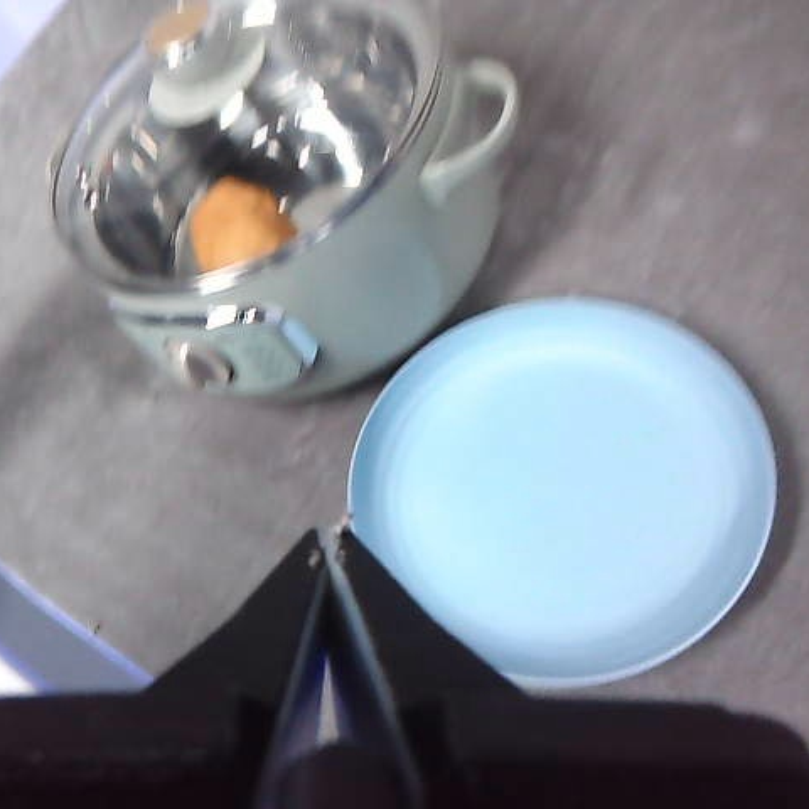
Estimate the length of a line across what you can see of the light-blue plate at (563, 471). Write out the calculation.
Actual span ≈ 19.9 cm
Edges: (432, 342), (713, 623)
Span in the image = √((713 − 432)² + (623 − 342)²) = 397 px
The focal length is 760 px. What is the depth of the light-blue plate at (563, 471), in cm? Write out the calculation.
Depth = focal length × actual span / span in the image = 760 × 19.9 / 397 = 38.1 cm
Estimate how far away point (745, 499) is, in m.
0.347
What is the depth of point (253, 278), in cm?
36.6
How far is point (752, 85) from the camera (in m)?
0.461
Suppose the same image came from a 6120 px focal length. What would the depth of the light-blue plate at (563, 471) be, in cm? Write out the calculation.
Depth = focal length × actual span / span in the image = 6120 × 19.9 / 397 = 306.8 cm
